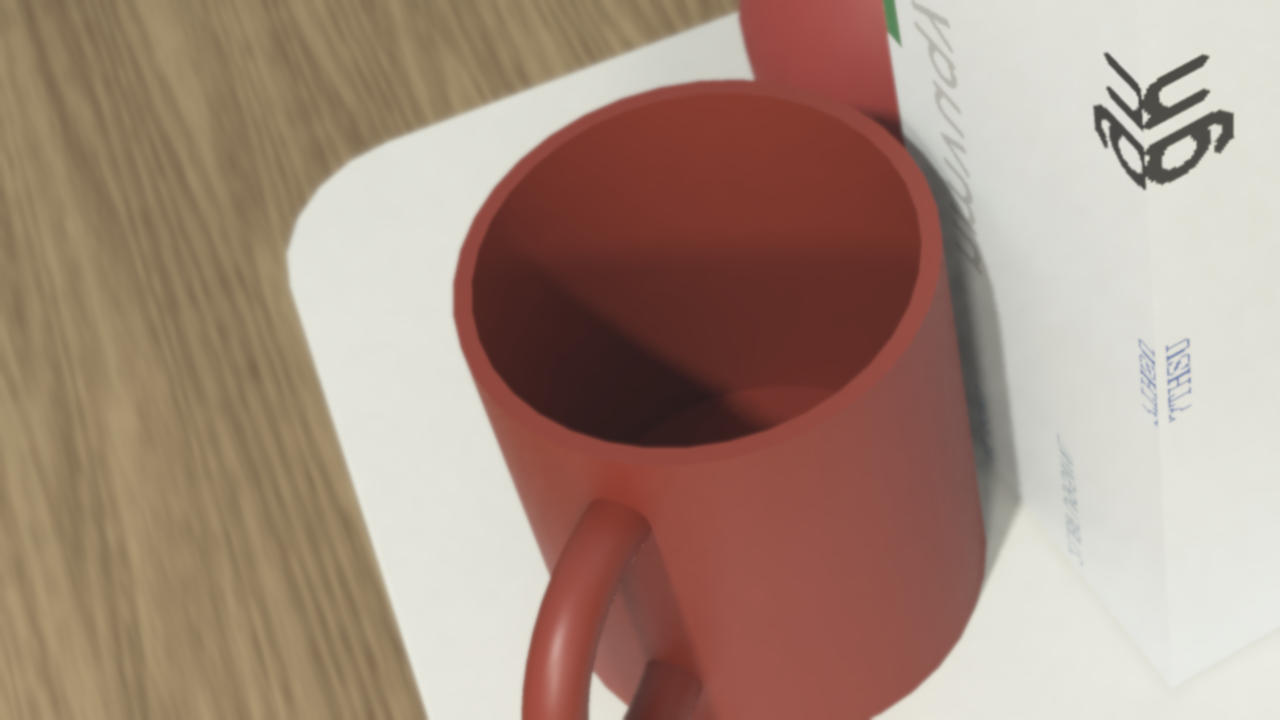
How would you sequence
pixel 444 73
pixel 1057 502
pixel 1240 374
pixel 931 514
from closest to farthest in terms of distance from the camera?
pixel 1240 374 → pixel 931 514 → pixel 1057 502 → pixel 444 73

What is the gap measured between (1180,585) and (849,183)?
8.1cm

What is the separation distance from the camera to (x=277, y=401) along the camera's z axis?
91.5cm

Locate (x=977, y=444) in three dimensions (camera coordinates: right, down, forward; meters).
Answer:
(0.060, 0.015, 0.465)

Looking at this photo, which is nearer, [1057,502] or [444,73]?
[1057,502]

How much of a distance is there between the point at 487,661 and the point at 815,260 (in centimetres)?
9.0

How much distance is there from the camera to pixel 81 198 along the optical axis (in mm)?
993

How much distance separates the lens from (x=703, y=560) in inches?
15.43

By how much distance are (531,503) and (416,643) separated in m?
0.064

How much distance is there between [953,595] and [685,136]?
0.087 metres

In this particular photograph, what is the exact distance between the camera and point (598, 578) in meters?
0.376

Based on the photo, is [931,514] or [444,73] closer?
[931,514]

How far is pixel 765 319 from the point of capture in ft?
1.510

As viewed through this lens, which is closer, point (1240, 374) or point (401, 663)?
point (1240, 374)

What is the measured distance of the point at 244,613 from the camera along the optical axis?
0.863 m

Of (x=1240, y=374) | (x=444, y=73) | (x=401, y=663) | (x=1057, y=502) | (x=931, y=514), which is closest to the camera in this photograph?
(x=1240, y=374)

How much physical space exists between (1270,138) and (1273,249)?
23 millimetres

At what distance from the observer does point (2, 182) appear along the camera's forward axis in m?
1.006

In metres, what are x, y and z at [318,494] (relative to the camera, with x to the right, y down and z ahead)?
(-0.108, 0.045, 0.887)

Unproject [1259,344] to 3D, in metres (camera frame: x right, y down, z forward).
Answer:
(0.087, -0.002, 0.369)

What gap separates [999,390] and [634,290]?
0.064 metres

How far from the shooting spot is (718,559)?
39.1cm

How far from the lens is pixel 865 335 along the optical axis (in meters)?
0.453
